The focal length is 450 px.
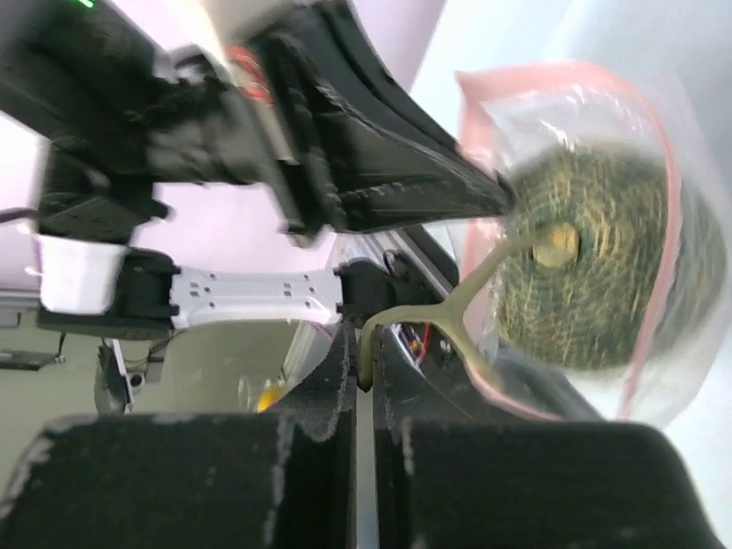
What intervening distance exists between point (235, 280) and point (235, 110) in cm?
36.6

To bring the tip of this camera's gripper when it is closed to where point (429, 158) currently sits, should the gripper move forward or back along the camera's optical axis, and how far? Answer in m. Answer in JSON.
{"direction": "forward", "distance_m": 0.052}

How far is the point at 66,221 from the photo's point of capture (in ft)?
0.877

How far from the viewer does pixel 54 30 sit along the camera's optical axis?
7.08 inches

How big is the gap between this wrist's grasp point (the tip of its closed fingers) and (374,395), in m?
0.062

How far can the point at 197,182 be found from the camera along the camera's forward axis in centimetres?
25.0

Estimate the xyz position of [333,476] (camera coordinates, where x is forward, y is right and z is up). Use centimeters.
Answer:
(5.1, -0.4, -2.3)

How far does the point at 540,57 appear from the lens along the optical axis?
1.665 feet

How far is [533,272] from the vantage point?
0.679ft

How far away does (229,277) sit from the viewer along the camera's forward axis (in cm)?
53.4

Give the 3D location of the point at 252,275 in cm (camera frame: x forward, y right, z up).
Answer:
(54.7, -14.5, 0.3)

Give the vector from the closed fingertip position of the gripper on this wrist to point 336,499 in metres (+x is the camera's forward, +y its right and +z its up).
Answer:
(-0.091, -0.003, -0.012)

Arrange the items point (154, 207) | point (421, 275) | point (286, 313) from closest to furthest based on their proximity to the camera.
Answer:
point (154, 207) < point (286, 313) < point (421, 275)

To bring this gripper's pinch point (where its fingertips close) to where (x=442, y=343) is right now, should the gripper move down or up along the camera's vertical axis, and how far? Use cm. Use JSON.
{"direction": "down", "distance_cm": 7.3}

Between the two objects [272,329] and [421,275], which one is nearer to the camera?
[421,275]

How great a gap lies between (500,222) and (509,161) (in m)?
0.031

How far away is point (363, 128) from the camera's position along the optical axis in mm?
197

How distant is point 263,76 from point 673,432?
1.316 ft

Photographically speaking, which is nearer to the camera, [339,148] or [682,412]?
[339,148]

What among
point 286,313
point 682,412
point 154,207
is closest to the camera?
point 154,207

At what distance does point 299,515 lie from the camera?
41 millimetres

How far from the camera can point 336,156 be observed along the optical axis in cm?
21.1

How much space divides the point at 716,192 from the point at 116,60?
416 millimetres

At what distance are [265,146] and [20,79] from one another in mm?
100

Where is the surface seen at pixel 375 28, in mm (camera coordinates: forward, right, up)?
(710, 7, 399)

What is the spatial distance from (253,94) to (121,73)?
0.072 m

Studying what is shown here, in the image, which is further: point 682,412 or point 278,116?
point 682,412
